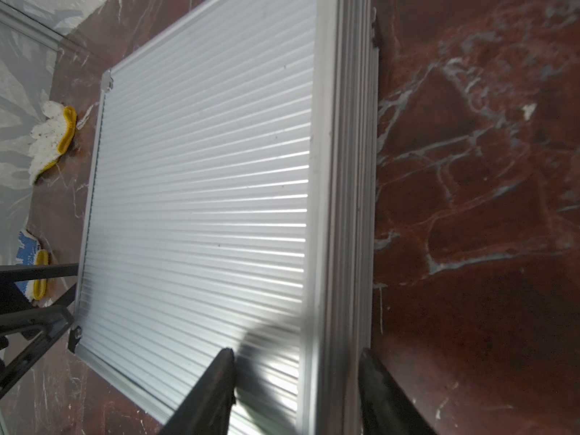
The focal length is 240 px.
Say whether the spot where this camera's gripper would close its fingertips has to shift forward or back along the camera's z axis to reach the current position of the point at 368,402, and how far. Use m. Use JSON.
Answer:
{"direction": "back", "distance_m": 0.027}

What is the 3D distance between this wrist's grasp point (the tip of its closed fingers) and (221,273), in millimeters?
44

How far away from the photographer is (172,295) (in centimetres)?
12.2

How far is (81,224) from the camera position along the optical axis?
1.183 feet

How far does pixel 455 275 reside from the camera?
11.3 cm

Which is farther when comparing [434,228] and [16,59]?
[16,59]

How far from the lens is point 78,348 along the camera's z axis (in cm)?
17.0

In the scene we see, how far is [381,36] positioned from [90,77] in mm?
475

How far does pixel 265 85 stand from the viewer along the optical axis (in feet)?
0.340

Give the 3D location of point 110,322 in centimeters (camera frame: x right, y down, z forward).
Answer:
(-11.1, 6.1, 15.2)

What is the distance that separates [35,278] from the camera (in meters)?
0.215

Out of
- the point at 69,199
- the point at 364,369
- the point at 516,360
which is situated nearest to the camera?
the point at 364,369

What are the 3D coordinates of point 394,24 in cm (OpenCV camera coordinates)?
(6.1, -10.5, 14.2)

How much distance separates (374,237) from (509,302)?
0.201 ft

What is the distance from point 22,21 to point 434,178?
83.1 centimetres

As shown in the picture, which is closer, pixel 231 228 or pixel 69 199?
pixel 231 228

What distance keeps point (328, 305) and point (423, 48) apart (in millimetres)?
137

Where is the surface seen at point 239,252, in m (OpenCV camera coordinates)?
(-0.021, 0.013, 0.101)

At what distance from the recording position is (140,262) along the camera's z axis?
14.0cm

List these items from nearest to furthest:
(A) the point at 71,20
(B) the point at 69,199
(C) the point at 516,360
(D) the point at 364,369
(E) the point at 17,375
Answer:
(D) the point at 364,369 < (C) the point at 516,360 < (E) the point at 17,375 < (B) the point at 69,199 < (A) the point at 71,20

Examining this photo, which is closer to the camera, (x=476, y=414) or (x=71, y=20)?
(x=476, y=414)

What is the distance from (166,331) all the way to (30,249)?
54.3 centimetres

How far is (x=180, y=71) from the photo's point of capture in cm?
14.0

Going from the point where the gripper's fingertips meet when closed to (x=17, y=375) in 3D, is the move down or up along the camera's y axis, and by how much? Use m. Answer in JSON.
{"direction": "down", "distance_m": 0.041}

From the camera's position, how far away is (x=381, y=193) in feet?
0.445

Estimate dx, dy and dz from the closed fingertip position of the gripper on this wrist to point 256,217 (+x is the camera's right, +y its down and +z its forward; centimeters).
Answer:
(-1.5, -5.1, 0.4)

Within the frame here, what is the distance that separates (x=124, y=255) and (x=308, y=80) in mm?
142
